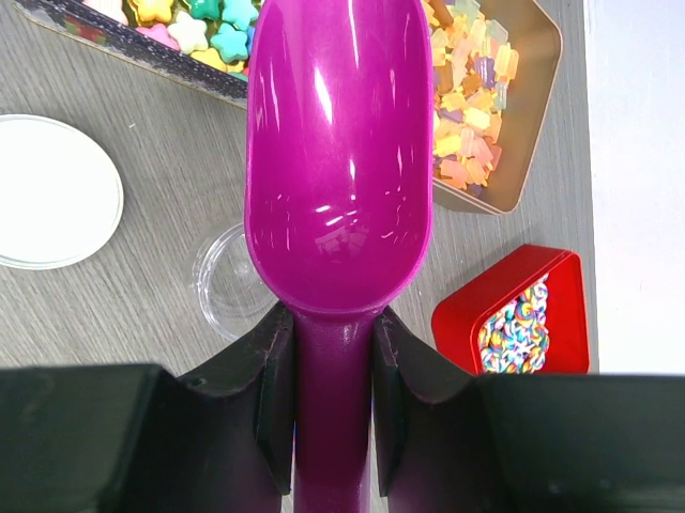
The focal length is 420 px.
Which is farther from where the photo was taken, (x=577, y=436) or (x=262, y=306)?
(x=262, y=306)

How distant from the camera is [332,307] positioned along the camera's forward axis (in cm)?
11.8

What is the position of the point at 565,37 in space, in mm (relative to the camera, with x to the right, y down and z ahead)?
(257, -254, 481)

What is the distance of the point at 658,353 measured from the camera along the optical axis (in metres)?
0.580

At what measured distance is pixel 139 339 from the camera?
28.2 centimetres

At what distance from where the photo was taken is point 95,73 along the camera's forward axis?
244 mm

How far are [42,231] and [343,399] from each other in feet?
0.721

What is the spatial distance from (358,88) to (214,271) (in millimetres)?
224

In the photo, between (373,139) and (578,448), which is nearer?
(578,448)

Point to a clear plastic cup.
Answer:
(219, 290)

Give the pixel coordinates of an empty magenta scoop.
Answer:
[337, 160]

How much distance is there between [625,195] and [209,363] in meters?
0.605

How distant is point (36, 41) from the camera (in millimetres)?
227

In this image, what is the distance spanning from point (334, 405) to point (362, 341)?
1.9 cm

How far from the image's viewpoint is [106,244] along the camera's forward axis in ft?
0.860

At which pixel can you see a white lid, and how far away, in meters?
[48,192], 0.239 meters

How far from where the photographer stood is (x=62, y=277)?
25.2 centimetres

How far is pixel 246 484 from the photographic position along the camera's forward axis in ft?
0.217

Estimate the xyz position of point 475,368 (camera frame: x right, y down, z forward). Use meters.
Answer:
(0.127, 0.108, 0.402)

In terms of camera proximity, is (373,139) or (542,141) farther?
(542,141)
